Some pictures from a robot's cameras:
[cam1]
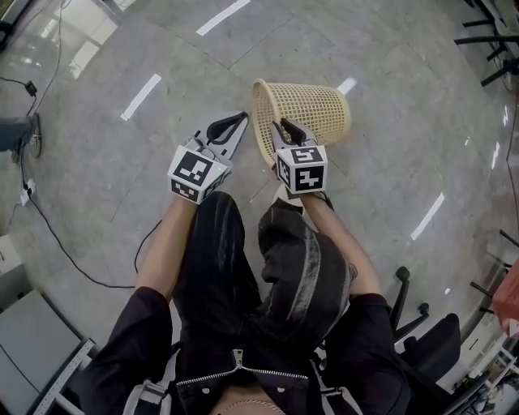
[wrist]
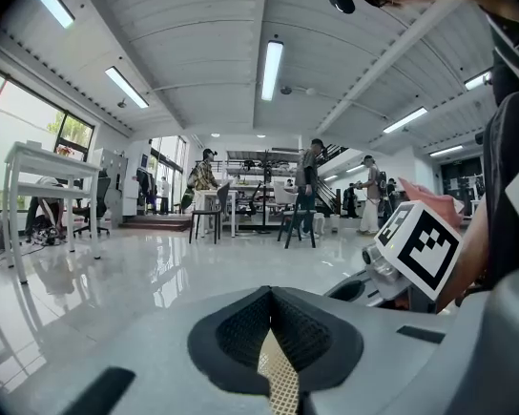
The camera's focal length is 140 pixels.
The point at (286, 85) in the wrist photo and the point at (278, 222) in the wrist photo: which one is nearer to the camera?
the point at (286, 85) in the wrist photo
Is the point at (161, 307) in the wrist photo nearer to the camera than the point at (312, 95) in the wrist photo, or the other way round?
the point at (161, 307) in the wrist photo
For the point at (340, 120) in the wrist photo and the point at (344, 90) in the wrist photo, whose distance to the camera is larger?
the point at (340, 120) in the wrist photo
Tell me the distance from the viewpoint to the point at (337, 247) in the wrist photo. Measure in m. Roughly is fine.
approx. 1.7 m
